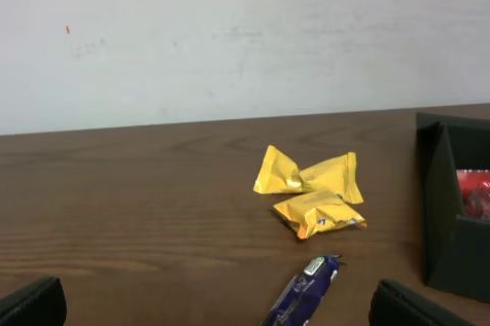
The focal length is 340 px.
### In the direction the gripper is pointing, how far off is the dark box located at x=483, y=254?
12.1 cm.

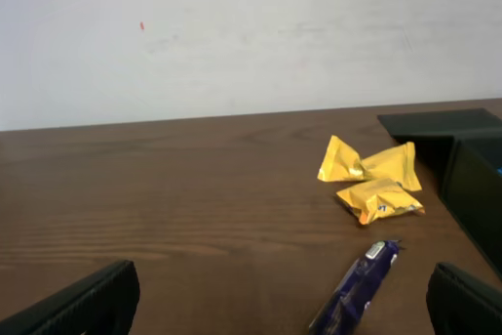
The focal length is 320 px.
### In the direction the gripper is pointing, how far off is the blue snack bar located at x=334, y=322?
8.5 cm.

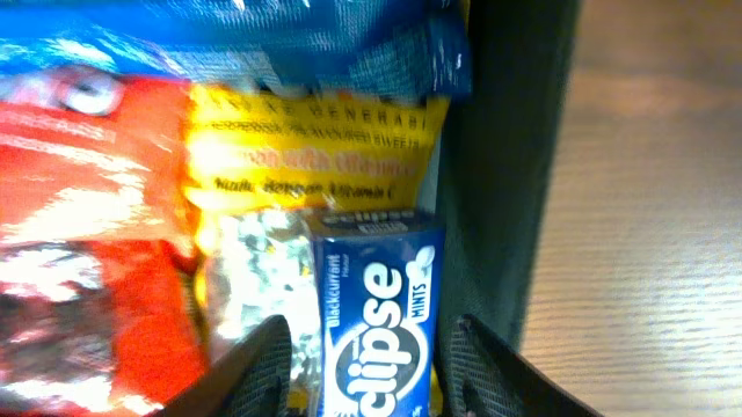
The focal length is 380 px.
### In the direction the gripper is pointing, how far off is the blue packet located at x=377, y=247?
1.3 cm.

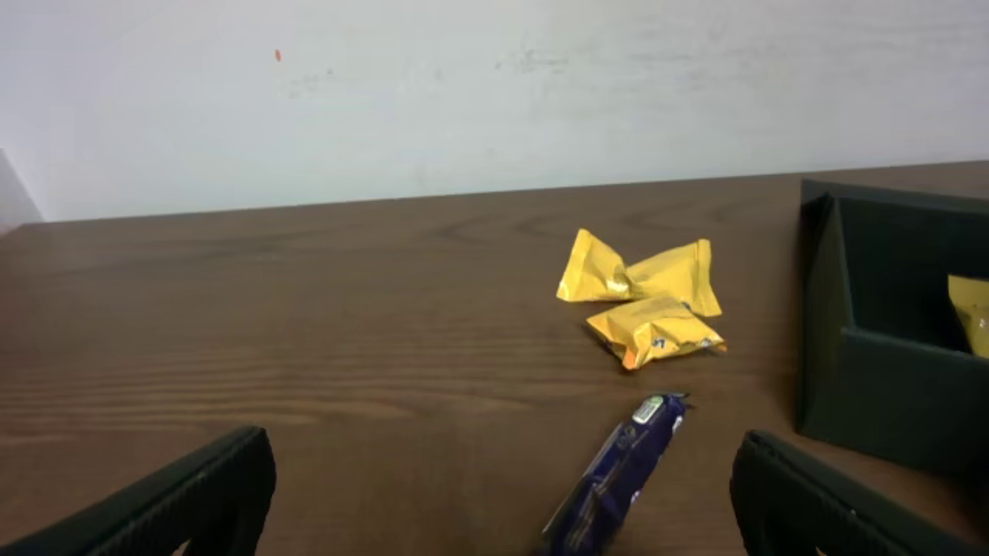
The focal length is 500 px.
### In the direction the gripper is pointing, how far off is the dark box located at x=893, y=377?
12.3 cm.

